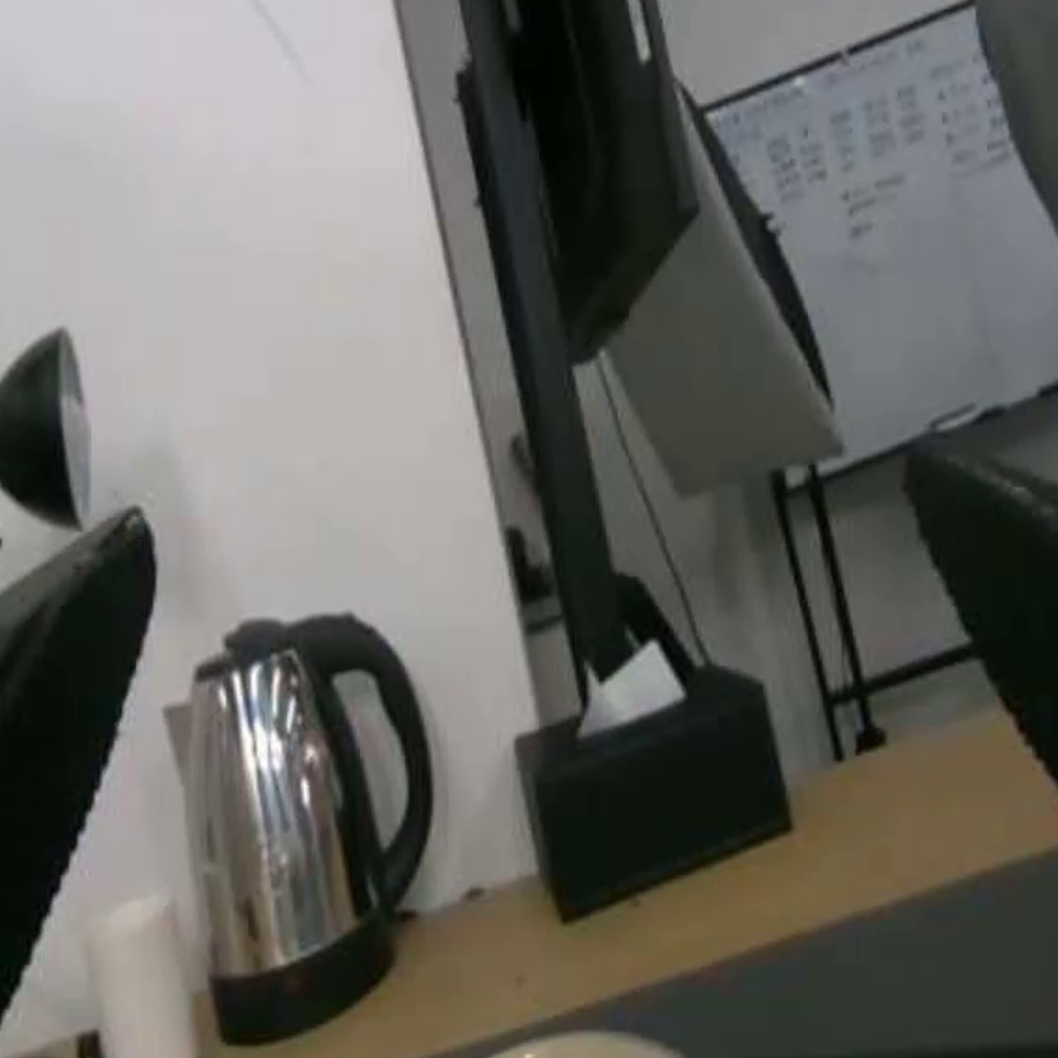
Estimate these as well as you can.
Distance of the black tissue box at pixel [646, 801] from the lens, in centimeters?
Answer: About 72.4 centimeters
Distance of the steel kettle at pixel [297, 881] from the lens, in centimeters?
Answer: About 69.1 centimeters
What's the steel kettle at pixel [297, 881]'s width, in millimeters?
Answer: About 195 millimeters
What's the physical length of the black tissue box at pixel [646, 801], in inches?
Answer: About 8.2 inches
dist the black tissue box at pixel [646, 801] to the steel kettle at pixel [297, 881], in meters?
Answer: About 0.278 meters
